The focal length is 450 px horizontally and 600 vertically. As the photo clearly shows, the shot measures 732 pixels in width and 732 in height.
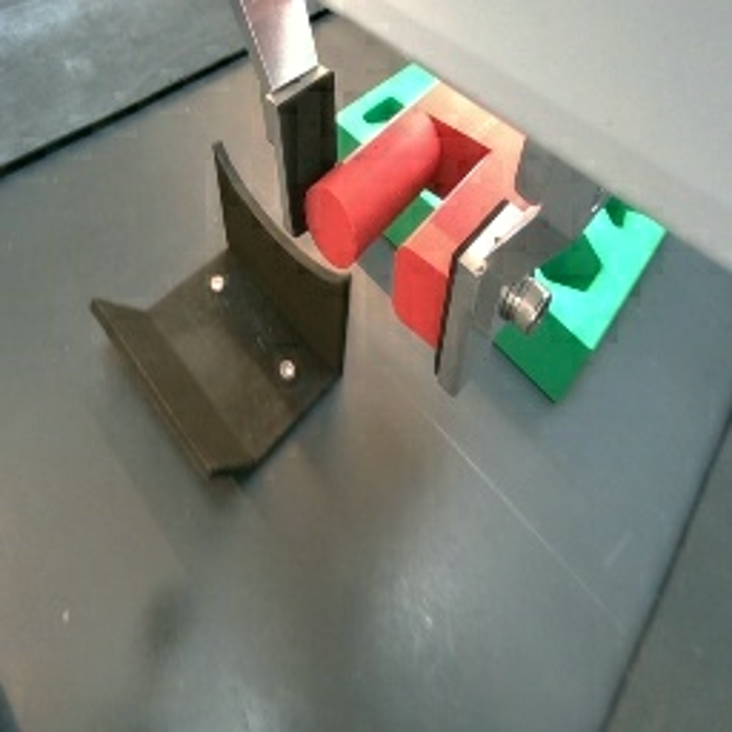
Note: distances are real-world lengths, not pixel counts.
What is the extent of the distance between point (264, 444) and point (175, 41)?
0.330m

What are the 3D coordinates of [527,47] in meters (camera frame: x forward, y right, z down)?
(0.067, 0.026, -0.036)

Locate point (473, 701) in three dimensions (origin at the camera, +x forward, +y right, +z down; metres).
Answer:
(0.229, 0.060, 0.131)

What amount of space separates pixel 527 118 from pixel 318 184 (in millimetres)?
91

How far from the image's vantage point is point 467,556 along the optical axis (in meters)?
0.262

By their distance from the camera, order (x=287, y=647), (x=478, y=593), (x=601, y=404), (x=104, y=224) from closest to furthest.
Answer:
(x=287, y=647)
(x=478, y=593)
(x=601, y=404)
(x=104, y=224)

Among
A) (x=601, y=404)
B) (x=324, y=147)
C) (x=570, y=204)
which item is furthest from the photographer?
(x=601, y=404)

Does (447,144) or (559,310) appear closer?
(447,144)

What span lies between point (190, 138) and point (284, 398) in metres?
0.230

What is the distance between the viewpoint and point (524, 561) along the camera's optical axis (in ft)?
0.862

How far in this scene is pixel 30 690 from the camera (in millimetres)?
214

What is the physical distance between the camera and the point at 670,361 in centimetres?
34.0

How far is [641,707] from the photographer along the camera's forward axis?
0.220 metres

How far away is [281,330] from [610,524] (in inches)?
9.19

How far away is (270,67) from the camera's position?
13.4 cm

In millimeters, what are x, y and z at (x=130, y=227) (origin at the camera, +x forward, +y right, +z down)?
(348, -179, -82)

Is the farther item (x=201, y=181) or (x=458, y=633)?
(x=201, y=181)

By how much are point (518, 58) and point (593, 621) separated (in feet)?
0.845

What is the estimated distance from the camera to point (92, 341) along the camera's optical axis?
0.301 m

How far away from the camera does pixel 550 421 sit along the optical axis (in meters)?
0.307

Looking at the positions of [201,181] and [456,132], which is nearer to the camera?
[456,132]

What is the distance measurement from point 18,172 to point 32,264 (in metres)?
0.084

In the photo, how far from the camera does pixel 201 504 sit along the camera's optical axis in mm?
261
